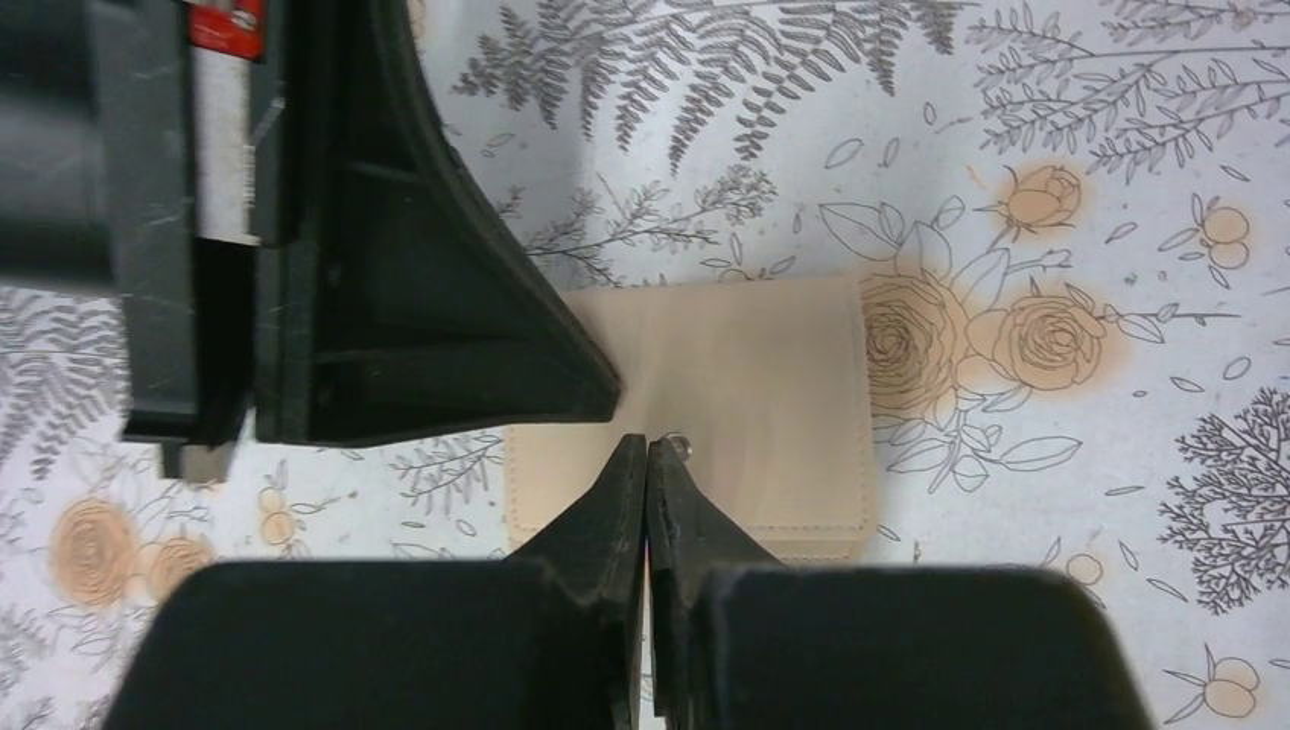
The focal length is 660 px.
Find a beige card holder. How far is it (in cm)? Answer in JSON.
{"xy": [737, 356], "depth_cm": 18.1}
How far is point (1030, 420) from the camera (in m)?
0.18
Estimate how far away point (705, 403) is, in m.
0.18
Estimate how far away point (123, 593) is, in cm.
23.8
